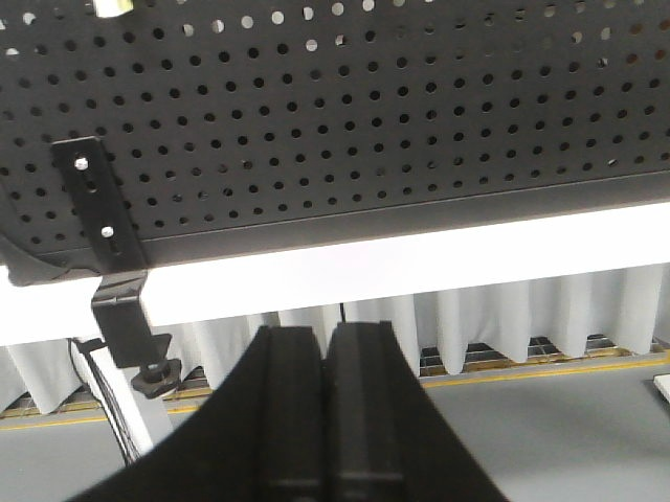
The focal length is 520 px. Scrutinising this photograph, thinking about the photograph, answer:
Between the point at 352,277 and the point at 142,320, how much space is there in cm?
13.4

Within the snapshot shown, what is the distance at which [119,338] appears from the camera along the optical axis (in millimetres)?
331

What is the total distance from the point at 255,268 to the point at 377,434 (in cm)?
26.7

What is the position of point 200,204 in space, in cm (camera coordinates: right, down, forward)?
(-7.8, -1.4, 32.3)

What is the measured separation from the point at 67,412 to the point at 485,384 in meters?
1.081

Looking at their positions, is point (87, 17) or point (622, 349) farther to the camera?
point (622, 349)

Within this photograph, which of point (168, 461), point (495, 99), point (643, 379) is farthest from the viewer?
point (643, 379)

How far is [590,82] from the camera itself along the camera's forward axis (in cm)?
29.6

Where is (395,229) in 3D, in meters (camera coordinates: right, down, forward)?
(0.046, 0.001, 0.339)

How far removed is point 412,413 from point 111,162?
0.900 feet

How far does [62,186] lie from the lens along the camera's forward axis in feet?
1.031

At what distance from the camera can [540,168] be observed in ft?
1.051

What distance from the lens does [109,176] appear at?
12.17 inches

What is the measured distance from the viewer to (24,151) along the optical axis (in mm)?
302

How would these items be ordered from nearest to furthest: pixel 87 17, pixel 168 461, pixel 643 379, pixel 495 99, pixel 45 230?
pixel 168 461 < pixel 87 17 < pixel 495 99 < pixel 45 230 < pixel 643 379

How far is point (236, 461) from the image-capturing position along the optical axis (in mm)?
69

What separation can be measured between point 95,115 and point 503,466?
1.111 m

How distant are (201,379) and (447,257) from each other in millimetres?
1213

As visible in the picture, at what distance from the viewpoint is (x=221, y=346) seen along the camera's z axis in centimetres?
127.2

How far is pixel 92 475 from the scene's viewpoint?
1.199m

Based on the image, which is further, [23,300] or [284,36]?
[23,300]

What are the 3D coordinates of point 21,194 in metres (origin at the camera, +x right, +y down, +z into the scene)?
(-0.184, -0.020, 0.316)
